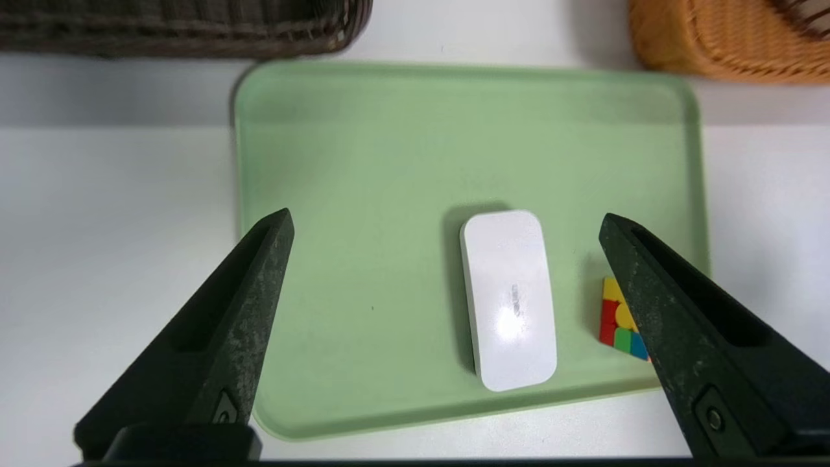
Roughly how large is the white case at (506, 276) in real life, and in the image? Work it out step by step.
Physical size ≈ 13.1 cm
Edges: (498, 211), (520, 388)
Size in the image = √((520 − 498)² + (388 − 211)²) = 178 px
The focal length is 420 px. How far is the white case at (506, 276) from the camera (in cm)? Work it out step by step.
Distance = focal length × physical size / size in the image = 420 × 13.1 / 178 = 30.9 cm
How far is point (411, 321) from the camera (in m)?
0.318
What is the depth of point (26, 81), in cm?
27.6
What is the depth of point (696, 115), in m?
0.367
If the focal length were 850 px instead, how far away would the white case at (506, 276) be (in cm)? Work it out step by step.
Distance = focal length × physical size / size in the image = 850 × 13.1 / 178 = 62.6 cm
